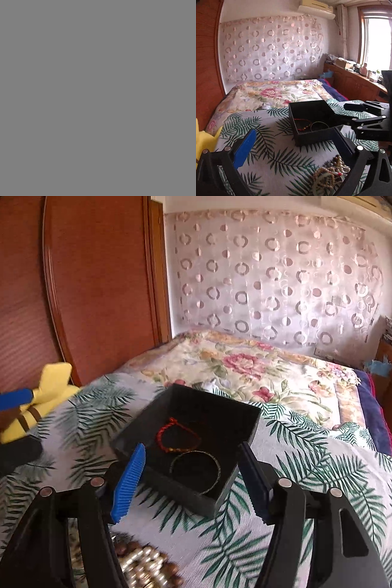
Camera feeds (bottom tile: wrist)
Looking at this photo, what's the depth of the black box seen at (192, 452)? Answer: approximately 8.7 in
Check if the spot at (303, 309) is closer to camera than the spot at (172, 528). (Y/N) Answer: N
In terms of distance to the camera, which is greater: the spot at (286, 423) or the spot at (331, 296)? Answer: the spot at (331, 296)
